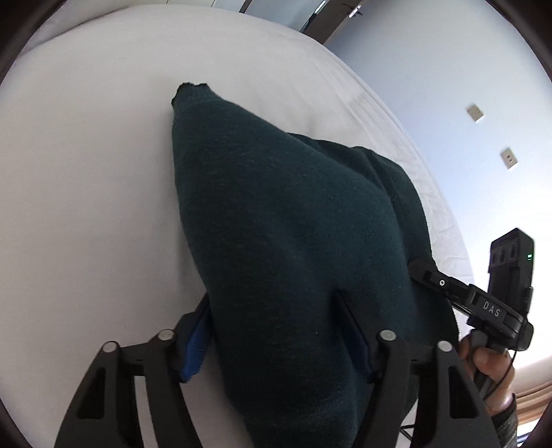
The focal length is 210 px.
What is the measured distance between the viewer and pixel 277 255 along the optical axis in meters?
0.10

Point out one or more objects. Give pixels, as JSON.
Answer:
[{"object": "dark green garment", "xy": [296, 241]}, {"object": "white bed", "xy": [86, 206]}]

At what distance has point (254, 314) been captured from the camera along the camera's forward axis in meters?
0.09

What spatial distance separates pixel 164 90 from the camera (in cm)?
16.2

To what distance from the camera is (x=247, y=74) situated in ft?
0.78

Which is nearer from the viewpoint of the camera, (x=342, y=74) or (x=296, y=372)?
(x=296, y=372)

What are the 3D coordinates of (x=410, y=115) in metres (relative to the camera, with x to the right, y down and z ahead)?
(0.880, -0.798, 1.013)

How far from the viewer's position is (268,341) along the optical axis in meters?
0.09

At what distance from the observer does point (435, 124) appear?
877 millimetres

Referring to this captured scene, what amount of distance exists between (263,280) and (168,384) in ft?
0.20

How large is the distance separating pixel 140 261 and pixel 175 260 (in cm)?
2.2

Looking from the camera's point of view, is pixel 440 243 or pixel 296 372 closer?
pixel 296 372

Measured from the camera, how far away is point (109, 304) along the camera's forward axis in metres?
0.09

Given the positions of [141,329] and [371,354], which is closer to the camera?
[371,354]

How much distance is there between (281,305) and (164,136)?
15.7 centimetres

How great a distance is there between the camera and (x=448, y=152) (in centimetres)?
85.8

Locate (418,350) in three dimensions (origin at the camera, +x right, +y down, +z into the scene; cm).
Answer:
(6.0, 4.8, 6.4)
